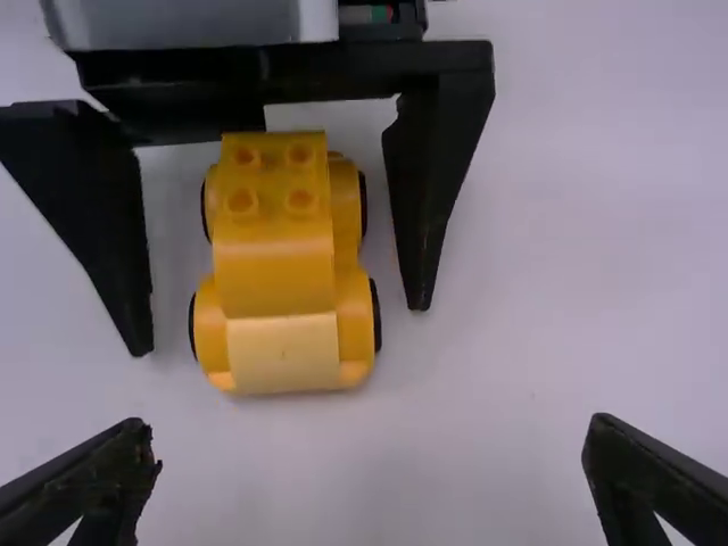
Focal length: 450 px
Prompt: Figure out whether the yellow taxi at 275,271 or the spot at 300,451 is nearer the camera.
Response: yellow taxi at 275,271

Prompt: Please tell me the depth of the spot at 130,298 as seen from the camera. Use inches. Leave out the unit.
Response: 5.4

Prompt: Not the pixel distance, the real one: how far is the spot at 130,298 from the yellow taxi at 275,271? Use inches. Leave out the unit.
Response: 2.0

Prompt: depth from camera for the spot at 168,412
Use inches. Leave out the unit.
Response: 6.0

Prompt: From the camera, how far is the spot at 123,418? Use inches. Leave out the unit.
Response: 6.0

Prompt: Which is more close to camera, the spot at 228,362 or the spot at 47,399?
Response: spot at 228,362

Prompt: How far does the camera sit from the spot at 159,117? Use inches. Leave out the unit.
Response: 5.8

